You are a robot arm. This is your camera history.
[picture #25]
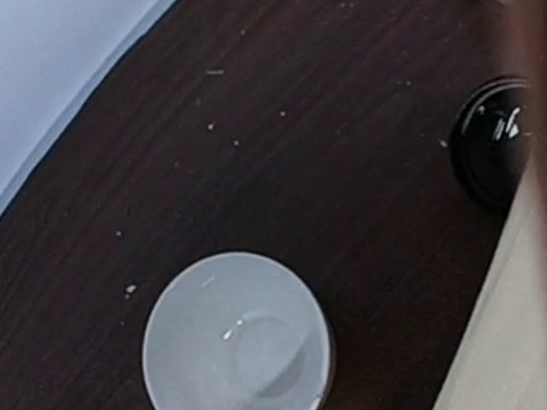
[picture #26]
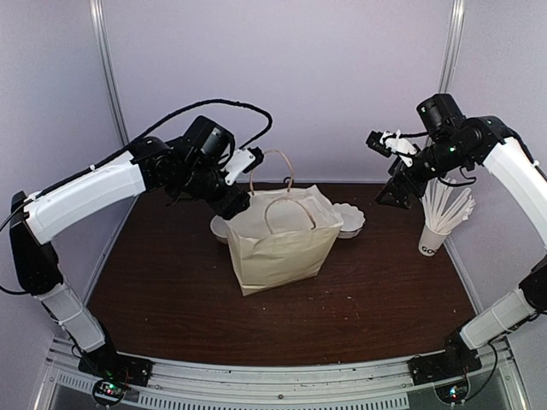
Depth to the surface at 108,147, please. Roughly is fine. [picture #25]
Approximately 482 mm.

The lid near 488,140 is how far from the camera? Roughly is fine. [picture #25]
337 mm or so.

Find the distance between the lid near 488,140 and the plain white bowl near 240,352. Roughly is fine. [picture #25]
Straight line: 205 mm.

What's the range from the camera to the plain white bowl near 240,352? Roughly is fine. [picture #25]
Looks like 357 mm.

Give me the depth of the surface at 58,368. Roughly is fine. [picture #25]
Looks like 437 mm.

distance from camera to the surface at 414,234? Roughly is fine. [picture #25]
The depth is 355 mm.

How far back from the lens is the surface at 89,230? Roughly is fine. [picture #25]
It's 463 mm away.

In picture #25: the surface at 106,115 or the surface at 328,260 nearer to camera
The surface at 328,260 is closer.

